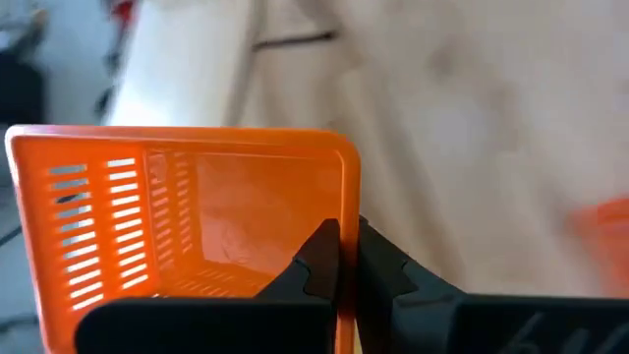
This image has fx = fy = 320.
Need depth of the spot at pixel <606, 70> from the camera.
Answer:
267 mm
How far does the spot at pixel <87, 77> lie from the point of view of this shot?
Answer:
2384 mm
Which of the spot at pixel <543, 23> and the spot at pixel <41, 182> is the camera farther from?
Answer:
the spot at pixel <543, 23>
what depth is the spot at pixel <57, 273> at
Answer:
151 mm
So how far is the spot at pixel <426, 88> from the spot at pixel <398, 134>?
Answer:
57 mm
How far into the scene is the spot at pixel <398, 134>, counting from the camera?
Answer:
349 mm
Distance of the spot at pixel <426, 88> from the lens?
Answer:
341 mm
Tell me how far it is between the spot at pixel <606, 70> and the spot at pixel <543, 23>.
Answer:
69 mm
